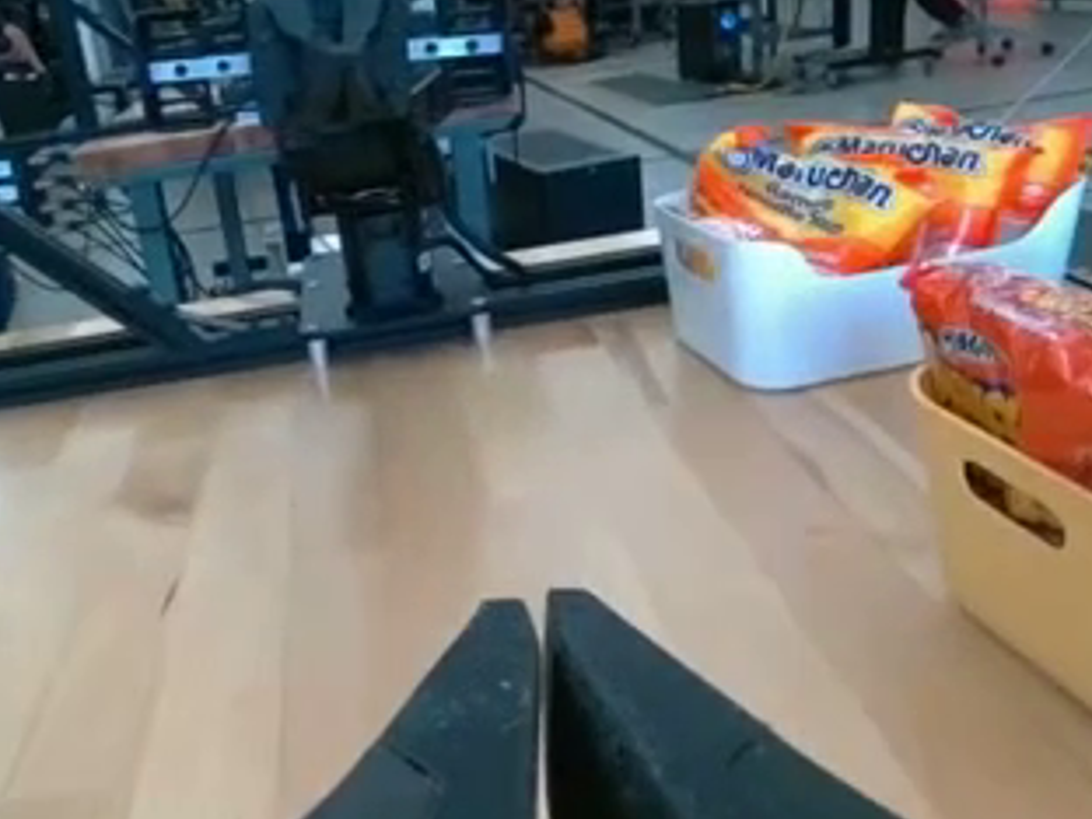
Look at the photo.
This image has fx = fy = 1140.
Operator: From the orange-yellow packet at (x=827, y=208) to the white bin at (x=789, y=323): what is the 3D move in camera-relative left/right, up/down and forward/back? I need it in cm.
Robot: 2.1 cm to the left; 5.9 cm down; 0.2 cm back
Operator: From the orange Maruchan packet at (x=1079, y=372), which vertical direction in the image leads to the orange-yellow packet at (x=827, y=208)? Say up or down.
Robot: up
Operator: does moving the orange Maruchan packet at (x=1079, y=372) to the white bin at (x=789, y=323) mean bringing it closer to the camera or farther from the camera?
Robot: farther
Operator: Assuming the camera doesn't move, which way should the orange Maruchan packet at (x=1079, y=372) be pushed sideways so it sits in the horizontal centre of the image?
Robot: left
